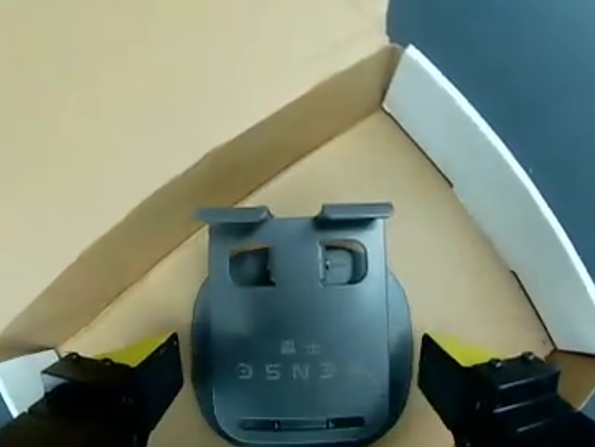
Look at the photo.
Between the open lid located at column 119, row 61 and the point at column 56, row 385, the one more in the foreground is the point at column 56, row 385.
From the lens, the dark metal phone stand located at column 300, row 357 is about 11.0 centimeters away.
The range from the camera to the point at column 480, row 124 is 10.4 centimeters.
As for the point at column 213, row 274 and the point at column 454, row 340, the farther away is the point at column 213, row 274.
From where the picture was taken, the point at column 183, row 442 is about 12.1 centimeters away.
